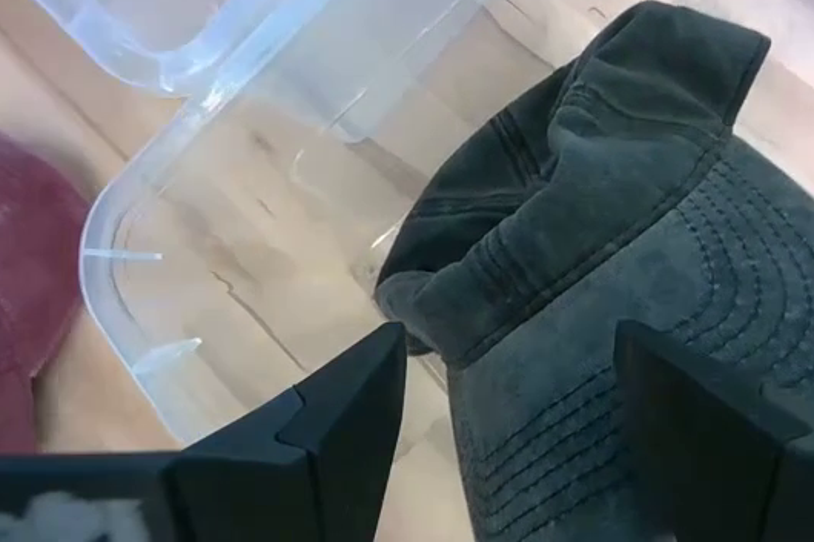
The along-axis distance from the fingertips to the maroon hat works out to 21 centimetres.
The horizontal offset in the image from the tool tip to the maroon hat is 29 centimetres to the left.
